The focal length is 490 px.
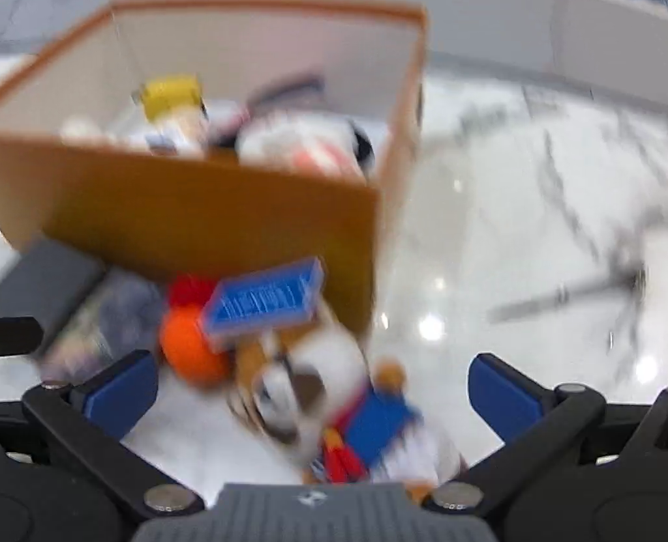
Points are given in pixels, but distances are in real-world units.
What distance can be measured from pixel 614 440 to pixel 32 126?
16.27 inches

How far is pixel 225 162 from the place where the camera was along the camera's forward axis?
20.3 cm

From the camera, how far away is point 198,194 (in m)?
0.220

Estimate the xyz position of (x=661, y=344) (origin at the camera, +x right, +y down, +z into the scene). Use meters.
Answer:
(0.219, 0.053, 0.270)

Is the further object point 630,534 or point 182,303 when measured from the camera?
point 182,303

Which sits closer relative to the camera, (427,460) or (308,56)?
(427,460)

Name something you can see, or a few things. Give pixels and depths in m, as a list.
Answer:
- blue box (268, 299): 0.233 m
- white marble table (616, 257): 0.322 m

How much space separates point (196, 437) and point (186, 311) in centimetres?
7.1

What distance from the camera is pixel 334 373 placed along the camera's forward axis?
0.218 meters

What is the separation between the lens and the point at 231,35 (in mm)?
388

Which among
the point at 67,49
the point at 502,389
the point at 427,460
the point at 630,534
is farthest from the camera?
the point at 67,49

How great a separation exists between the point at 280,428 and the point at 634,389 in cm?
21.1

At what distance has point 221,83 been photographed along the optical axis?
1.372 ft

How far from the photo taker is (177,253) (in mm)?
262

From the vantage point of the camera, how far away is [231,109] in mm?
429

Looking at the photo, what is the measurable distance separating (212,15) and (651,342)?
17.20 inches

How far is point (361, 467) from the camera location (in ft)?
0.673

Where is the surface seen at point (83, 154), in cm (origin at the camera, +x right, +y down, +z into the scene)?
(-12.9, -5.8, 22.1)
